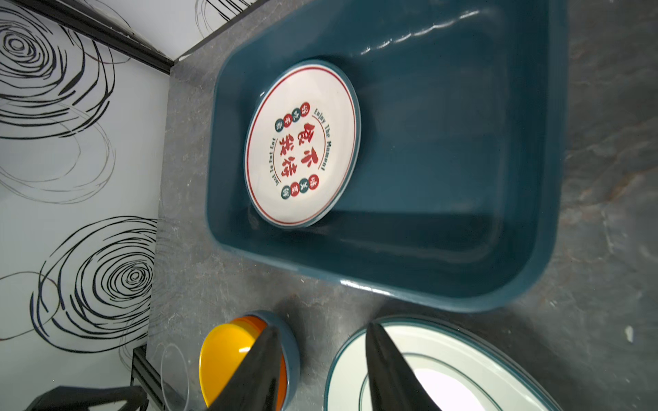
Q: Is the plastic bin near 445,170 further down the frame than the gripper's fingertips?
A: No.
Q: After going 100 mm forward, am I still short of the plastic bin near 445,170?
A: Yes.
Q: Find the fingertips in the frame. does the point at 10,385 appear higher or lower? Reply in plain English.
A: The point at 10,385 is lower in the frame.
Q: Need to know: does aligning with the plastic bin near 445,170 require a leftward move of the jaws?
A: No.
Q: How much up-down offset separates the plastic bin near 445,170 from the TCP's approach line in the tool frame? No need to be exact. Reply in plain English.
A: From the hand camera's perspective, the plastic bin near 445,170 is offset from the gripper centerline by 18 mm up.
